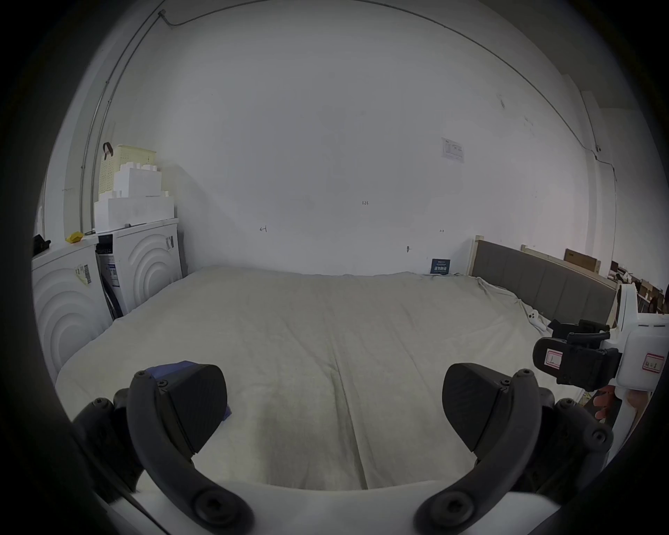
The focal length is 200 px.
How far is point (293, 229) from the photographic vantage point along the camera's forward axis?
1219 mm

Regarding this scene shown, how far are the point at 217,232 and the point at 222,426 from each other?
3.941 feet

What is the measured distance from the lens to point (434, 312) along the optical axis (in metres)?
0.775

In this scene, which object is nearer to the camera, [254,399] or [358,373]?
[254,399]

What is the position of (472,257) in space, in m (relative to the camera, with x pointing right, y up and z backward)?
(1.094, 0.084, -1.333)

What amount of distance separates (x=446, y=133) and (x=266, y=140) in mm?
1300

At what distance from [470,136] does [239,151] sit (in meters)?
1.754

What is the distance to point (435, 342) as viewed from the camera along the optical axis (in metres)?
0.582

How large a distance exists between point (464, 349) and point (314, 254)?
99.9cm

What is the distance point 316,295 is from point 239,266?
2.214 feet

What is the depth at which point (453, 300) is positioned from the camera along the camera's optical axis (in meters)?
0.896

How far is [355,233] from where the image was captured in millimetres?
1264

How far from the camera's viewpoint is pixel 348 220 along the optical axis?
1.237 m

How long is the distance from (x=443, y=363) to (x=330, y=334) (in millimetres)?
366

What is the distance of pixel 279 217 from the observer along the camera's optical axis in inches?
46.81

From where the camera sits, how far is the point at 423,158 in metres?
1.161

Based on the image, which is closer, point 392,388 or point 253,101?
point 392,388

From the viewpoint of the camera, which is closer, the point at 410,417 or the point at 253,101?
the point at 410,417

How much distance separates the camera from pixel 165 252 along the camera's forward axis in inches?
35.66

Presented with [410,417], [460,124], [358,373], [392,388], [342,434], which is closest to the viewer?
[342,434]

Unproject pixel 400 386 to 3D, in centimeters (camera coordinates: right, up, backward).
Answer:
(16.1, -29.2, -41.4)

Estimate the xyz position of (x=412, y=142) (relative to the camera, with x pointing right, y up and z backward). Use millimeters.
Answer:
(532, 870, -1122)

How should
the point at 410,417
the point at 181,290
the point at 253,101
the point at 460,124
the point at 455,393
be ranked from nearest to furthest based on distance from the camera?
1. the point at 455,393
2. the point at 410,417
3. the point at 181,290
4. the point at 253,101
5. the point at 460,124
